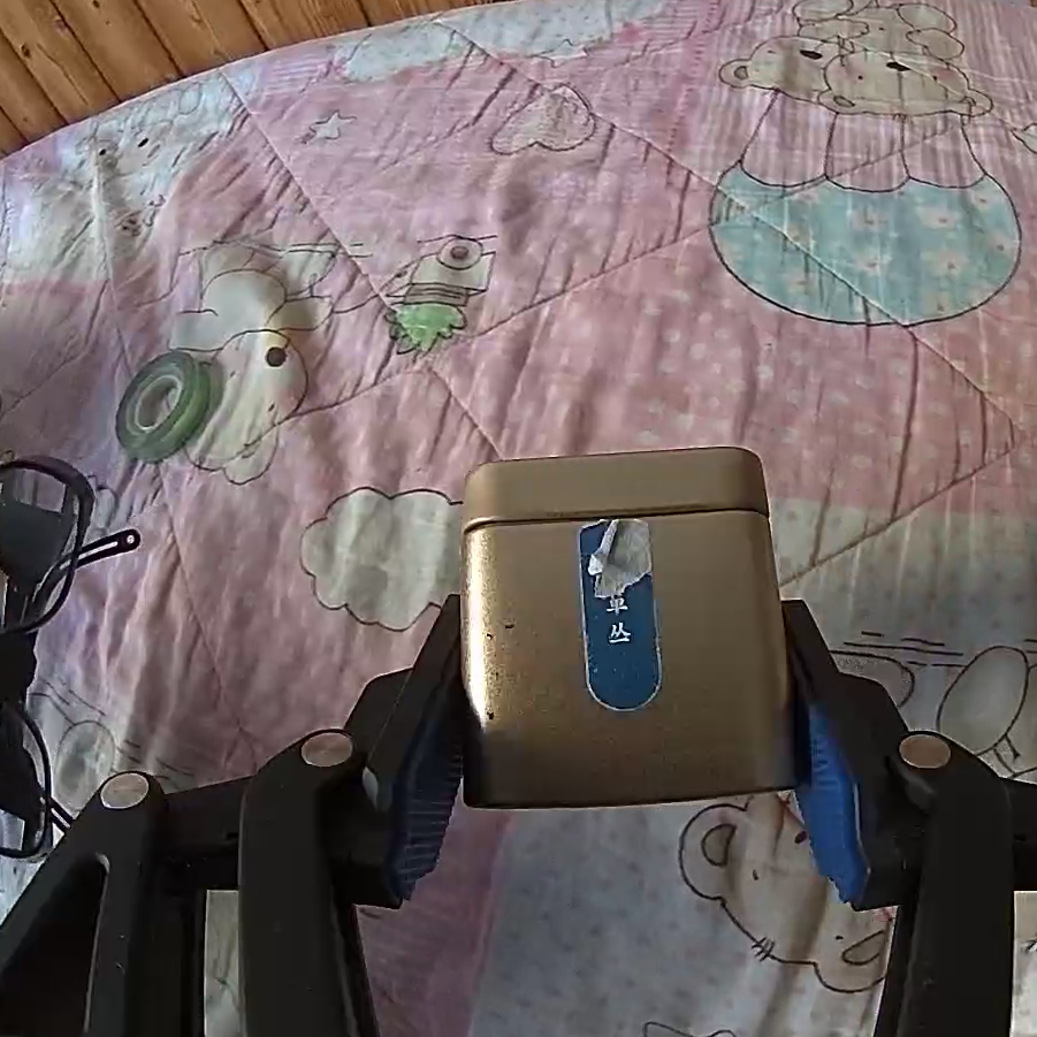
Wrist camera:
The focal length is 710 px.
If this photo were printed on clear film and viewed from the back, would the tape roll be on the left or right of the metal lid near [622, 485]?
right
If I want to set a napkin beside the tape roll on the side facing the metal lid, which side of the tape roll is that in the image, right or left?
right
